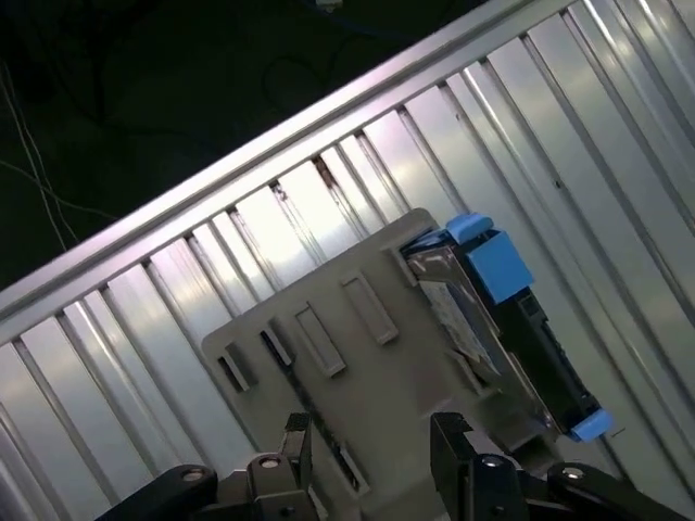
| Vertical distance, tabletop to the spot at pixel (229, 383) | 30 mm |
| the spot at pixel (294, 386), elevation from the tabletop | 18 mm |
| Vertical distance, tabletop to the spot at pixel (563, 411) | 155 mm |
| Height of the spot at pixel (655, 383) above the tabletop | 0 mm |
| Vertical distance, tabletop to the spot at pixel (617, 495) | 250 mm |
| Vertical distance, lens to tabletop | 346 mm |
